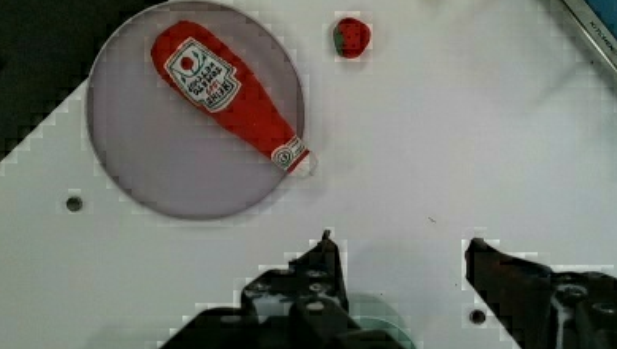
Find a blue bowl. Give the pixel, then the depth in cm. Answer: I can't answer that: there isn't a blue bowl in the photo.
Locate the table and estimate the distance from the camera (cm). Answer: <443, 145>, 56.1 centimeters
